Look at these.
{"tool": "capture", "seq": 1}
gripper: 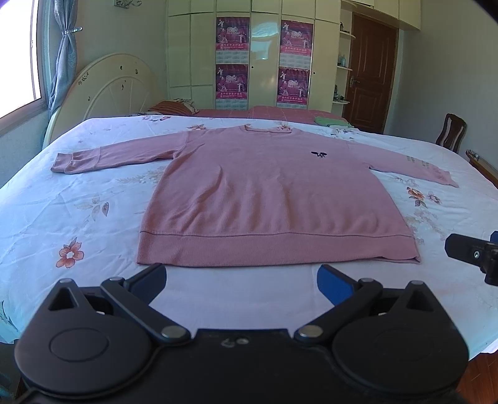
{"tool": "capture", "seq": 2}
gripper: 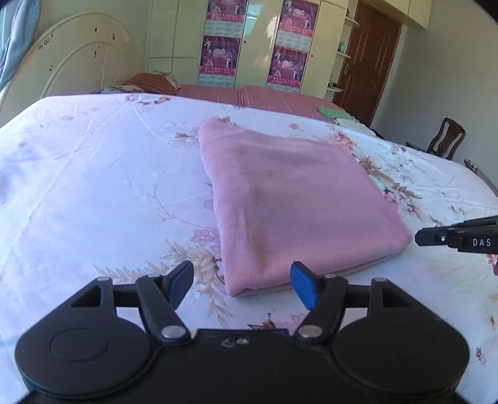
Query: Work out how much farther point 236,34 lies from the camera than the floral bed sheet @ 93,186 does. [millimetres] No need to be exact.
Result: Point 236,34 is farther by 1611 mm.
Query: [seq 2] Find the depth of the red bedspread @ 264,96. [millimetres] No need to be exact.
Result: It's about 1637 mm away.
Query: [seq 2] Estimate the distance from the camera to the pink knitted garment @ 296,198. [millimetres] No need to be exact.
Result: Maybe 258 mm.
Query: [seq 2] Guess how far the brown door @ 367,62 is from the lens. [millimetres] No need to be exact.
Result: About 2441 mm.
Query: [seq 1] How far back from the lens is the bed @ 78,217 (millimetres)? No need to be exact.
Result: The bed @ 78,217 sits about 350 mm away.
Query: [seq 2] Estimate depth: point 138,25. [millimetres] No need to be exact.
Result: Estimated at 1425 mm.
